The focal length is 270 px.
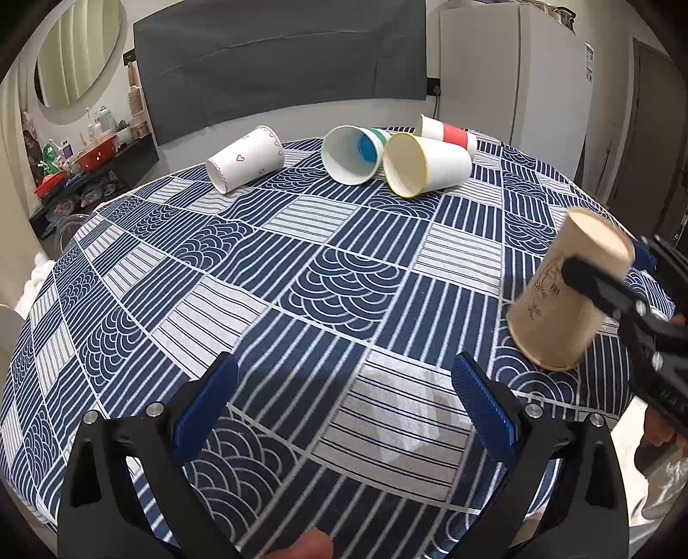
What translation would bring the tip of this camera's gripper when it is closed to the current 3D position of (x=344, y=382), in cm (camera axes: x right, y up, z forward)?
(0.1, -2.2, 1.0)

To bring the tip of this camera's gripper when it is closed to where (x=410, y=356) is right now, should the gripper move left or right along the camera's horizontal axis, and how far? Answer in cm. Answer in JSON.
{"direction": "right", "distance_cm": 4.0}

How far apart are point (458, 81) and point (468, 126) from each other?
21.1 centimetres

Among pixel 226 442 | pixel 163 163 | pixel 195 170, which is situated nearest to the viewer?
pixel 226 442

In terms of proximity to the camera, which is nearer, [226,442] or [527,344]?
[226,442]

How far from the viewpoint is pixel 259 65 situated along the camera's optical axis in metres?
0.700

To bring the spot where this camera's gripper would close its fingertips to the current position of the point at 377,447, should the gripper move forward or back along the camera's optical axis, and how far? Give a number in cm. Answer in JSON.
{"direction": "back", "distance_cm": 1.8}

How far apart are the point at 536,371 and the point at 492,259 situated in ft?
0.354

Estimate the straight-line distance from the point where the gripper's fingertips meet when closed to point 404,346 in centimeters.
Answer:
4.5

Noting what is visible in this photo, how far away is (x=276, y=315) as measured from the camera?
0.575 ft

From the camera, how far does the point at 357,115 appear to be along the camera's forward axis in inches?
36.94

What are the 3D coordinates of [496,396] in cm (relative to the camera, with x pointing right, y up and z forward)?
(5.3, -4.0, 7.5)

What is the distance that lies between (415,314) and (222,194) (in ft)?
0.951

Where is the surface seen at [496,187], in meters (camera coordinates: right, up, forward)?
(0.212, 0.128, 0.305)

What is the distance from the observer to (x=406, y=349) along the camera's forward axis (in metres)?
0.153

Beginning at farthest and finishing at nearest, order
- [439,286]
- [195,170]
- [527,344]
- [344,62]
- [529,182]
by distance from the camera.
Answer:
[344,62] > [195,170] > [529,182] > [439,286] > [527,344]

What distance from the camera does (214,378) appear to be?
8.8 centimetres

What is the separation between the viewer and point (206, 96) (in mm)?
725

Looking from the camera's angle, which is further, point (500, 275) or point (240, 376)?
point (500, 275)

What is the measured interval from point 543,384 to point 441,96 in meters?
1.224

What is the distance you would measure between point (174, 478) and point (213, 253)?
21.6 cm

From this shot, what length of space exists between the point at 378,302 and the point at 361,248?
0.058 meters

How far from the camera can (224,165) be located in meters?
0.278

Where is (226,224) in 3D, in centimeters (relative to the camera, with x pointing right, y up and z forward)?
(-12.6, 6.1, 26.3)

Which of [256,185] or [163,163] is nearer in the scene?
[256,185]

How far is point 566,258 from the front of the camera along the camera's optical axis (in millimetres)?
100

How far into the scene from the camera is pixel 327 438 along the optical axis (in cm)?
11.7
